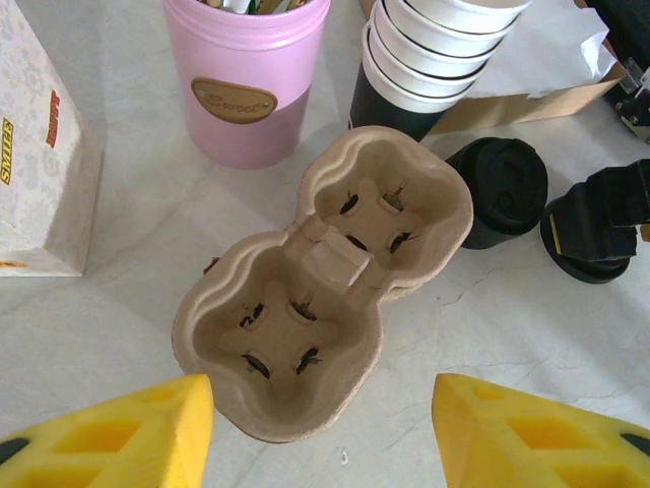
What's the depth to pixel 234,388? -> 21.2 cm.
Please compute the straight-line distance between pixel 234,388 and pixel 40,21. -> 38.7 cm.
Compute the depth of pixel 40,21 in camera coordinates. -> 36.6 cm.
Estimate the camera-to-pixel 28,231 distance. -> 22.0 cm.
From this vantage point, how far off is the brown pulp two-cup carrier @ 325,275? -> 24.2 cm.
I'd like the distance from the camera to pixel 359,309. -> 24.1 cm.
